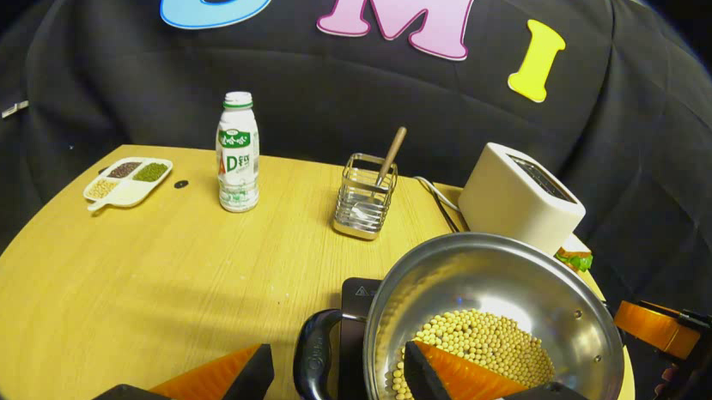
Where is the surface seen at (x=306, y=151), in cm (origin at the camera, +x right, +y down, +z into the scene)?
(-12.1, -13.7, 65.9)

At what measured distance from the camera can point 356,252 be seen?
0.369m

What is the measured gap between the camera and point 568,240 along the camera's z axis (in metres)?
0.407

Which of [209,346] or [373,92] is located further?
[373,92]

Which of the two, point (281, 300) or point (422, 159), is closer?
point (281, 300)

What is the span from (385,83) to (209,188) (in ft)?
1.496

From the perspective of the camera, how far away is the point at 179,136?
56.8 centimetres

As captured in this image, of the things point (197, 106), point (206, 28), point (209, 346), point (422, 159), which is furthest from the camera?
point (422, 159)

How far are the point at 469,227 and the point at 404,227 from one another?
128 millimetres

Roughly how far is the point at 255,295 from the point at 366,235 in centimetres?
17.8

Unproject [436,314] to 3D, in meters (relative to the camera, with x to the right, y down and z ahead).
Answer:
(0.079, 0.122, 0.233)

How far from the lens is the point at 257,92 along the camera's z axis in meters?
0.556

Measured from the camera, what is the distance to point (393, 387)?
0.526 ft

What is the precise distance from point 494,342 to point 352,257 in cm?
21.6

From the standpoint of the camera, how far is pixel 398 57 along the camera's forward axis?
0.549 metres

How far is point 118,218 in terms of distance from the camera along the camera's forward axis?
322 millimetres

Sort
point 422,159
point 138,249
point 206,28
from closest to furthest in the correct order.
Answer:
point 138,249
point 206,28
point 422,159

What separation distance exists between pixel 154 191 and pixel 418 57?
2.113 ft

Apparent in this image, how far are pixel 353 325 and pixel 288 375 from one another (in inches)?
3.45

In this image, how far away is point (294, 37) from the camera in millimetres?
494

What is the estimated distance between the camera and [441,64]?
1.853 feet

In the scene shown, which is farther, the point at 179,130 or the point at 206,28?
the point at 179,130

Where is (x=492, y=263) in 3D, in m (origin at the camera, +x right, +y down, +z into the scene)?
(0.143, 0.071, 0.252)
